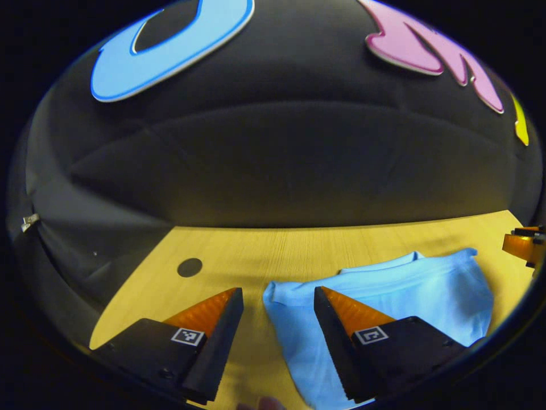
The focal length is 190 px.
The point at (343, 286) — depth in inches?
8.6
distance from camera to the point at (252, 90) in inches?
5.9
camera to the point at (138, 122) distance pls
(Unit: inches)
6.8
